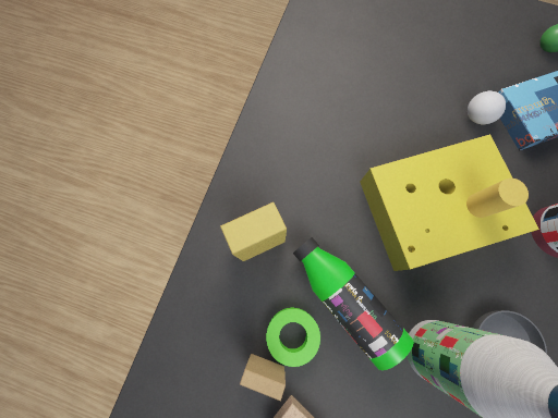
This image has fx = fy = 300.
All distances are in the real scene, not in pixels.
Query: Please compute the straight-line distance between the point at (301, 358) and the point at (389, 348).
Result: approx. 3.7 inches
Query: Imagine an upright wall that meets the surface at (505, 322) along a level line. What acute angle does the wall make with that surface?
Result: approx. 89°
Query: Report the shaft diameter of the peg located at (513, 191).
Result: approx. 1.1 inches
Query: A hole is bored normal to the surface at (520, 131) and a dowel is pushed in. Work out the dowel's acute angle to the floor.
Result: approx. 1°
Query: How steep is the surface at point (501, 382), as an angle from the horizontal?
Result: approx. 60°
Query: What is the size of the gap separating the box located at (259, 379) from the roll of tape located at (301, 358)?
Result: approx. 0.2 inches
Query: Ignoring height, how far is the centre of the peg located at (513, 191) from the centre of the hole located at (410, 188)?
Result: approx. 3.1 inches
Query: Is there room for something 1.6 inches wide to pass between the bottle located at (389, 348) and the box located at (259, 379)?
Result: yes
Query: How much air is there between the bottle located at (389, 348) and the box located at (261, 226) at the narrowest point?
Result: approx. 0.7 inches
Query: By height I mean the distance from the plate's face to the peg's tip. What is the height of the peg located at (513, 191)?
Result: approx. 2.1 inches
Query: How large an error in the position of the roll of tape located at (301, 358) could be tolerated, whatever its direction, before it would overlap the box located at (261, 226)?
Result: approx. 2.9 inches
